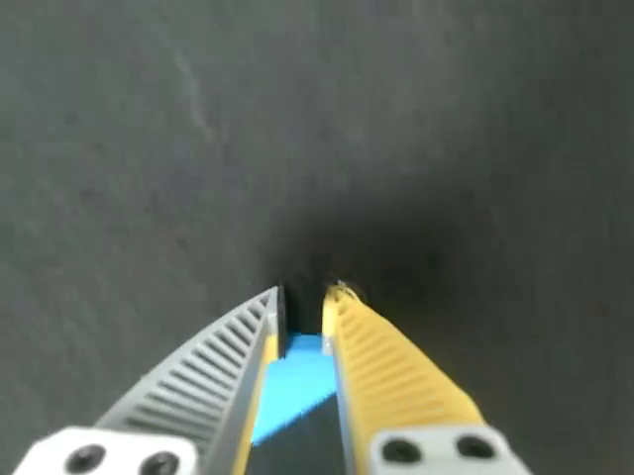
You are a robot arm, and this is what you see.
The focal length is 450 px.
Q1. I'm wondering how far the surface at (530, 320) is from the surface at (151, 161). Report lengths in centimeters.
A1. about 12.8 centimeters

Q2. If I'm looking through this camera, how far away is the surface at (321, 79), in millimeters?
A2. about 121 millimeters

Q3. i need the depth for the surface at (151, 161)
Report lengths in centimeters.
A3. about 13.2 centimeters

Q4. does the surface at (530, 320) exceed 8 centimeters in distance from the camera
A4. yes

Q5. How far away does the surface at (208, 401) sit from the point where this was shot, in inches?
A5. about 3.3 inches

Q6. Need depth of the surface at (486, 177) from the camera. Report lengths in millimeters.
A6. about 129 millimeters

